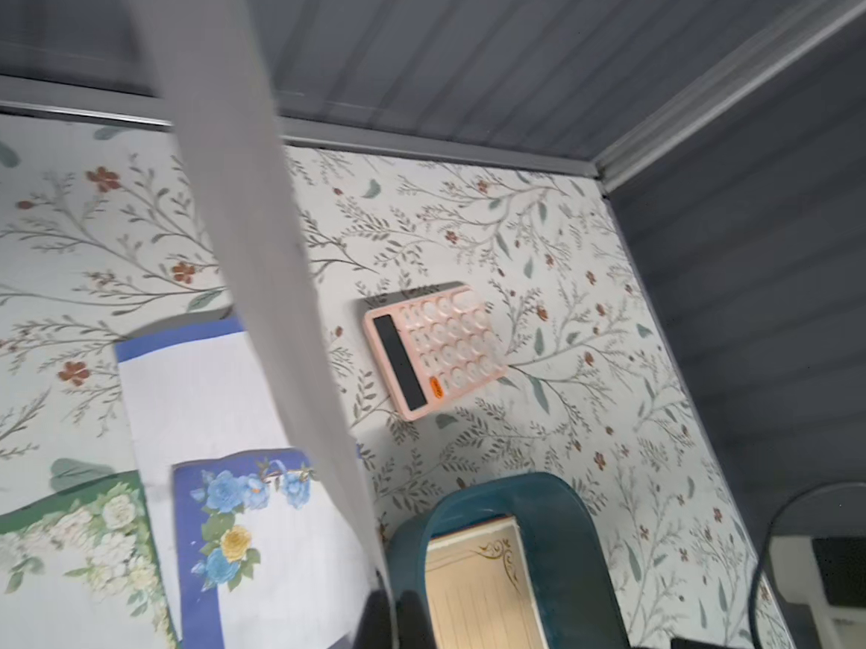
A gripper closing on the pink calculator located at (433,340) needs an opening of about 83 mm.
